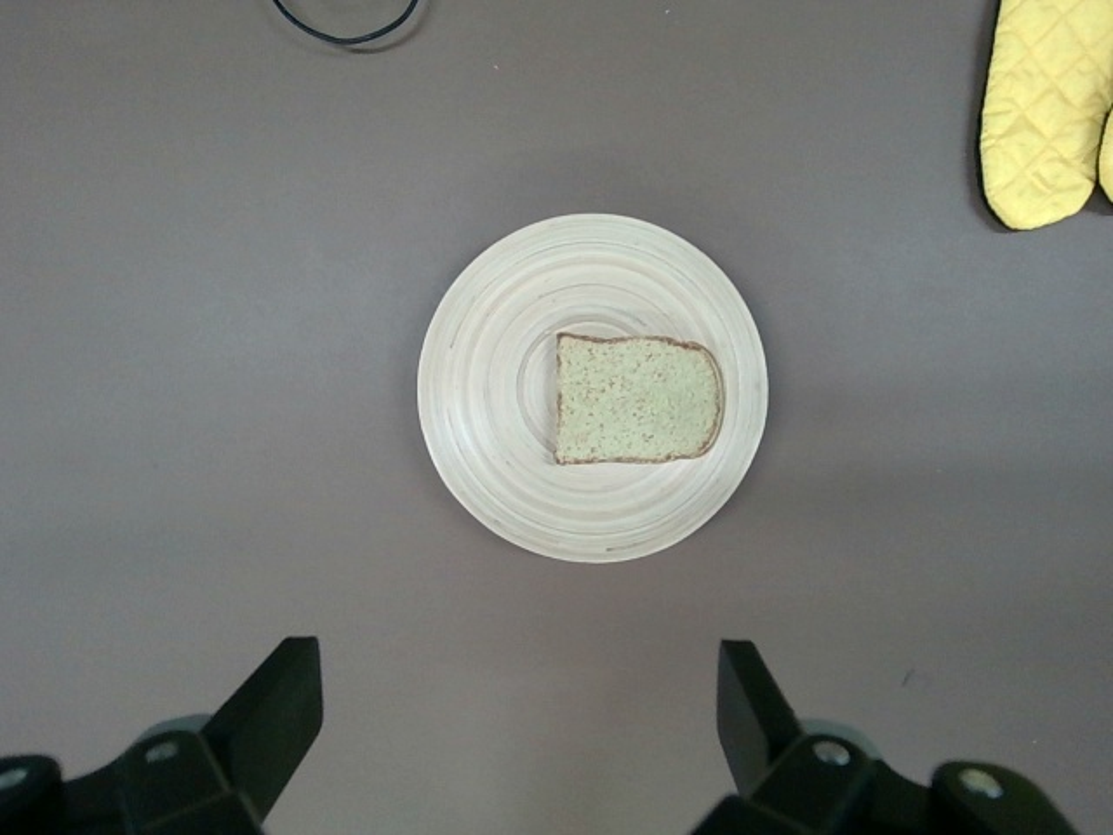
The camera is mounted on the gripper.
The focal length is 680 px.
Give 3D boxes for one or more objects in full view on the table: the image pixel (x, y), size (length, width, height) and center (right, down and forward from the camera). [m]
- white round plate: [486, 381], [0.296, 0.295, 0.039], [0.030, -0.024, 0.600] m

